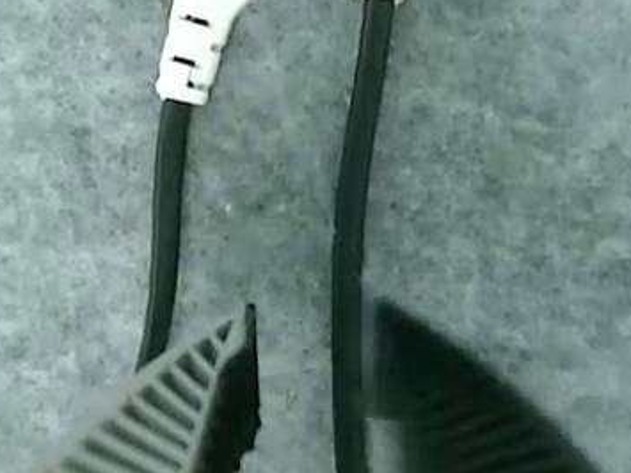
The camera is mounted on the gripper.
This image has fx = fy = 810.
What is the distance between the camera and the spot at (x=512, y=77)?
approximately 11.9 cm

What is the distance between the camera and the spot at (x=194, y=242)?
approximately 12.4 cm

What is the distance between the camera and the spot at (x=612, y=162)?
approximately 12.2 cm

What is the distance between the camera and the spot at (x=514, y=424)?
approximately 9.4 cm

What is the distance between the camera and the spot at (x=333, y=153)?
approximately 12.2 cm

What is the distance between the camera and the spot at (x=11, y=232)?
approximately 12.3 cm

